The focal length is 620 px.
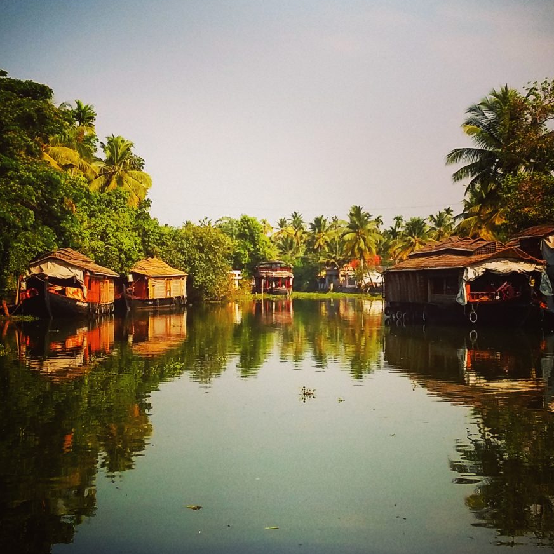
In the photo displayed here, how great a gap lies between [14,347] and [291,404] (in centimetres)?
1094

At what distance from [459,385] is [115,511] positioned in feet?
27.6

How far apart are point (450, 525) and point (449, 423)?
156 inches

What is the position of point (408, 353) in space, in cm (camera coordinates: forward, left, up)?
(1827, -390, -227)

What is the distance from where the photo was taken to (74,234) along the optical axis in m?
31.6

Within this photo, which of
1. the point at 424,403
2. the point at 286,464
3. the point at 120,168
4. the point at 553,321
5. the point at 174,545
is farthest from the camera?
the point at 120,168

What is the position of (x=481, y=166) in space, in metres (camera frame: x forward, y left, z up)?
(32.81, -11.03, 5.97)

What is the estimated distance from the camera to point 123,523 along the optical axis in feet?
19.1

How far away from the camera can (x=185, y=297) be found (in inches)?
1962

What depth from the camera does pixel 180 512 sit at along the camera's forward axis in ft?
20.0

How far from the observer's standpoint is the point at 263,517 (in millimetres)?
5911

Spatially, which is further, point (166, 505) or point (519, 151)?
point (519, 151)

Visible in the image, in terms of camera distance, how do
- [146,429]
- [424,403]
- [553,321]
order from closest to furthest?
[146,429]
[424,403]
[553,321]

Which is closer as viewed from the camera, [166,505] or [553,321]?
[166,505]

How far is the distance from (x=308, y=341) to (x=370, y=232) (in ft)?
170

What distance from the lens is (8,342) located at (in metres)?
20.0

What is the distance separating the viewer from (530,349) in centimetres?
1823

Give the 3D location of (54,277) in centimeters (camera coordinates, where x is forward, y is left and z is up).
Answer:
(3179, 1134, -1)

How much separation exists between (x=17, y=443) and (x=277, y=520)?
4.29m

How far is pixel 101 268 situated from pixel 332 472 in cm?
2950

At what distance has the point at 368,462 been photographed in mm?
7619

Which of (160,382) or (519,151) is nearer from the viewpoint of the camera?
(160,382)

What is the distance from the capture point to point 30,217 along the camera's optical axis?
2372 cm
